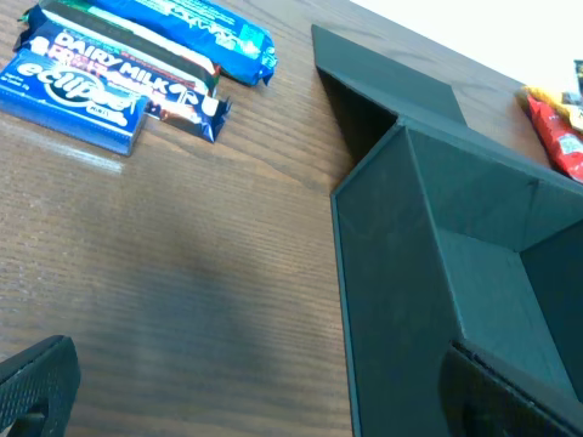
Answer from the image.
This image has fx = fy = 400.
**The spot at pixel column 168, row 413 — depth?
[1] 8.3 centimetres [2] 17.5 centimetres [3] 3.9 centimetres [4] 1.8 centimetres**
[2]

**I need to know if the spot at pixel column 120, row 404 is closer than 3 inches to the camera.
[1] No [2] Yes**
[1]

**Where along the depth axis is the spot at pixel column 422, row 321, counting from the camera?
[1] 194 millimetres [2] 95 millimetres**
[1]

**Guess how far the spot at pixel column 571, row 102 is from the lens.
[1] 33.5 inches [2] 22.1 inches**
[2]

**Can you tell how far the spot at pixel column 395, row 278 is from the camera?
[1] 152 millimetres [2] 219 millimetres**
[2]

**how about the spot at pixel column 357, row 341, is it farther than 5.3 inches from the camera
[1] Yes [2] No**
[1]

